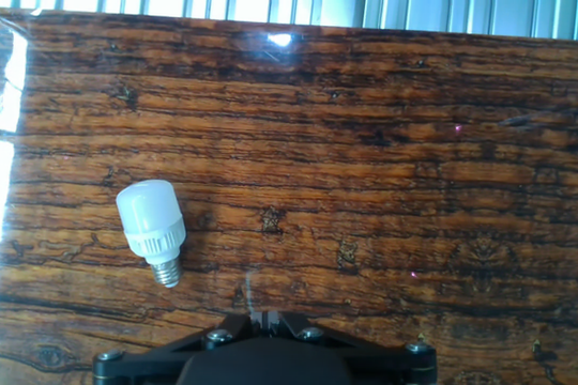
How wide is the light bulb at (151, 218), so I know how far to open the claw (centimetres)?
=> 4.7 centimetres
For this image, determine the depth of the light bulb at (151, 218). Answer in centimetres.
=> 39.7 centimetres
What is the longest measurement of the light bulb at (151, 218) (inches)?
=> 3.8 inches
